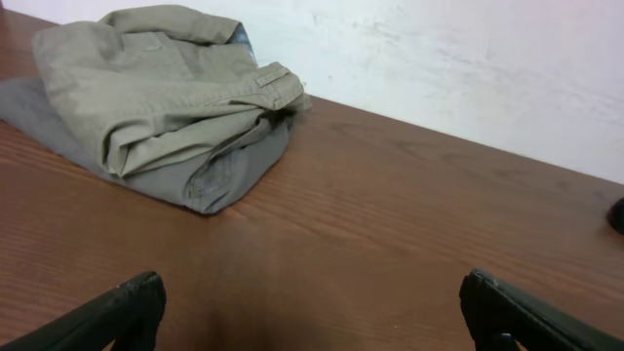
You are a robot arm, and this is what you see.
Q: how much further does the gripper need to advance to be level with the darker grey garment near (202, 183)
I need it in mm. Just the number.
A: 194
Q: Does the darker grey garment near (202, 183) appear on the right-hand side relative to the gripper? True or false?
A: False
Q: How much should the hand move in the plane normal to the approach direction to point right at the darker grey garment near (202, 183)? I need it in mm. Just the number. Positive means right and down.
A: (-106, 66)
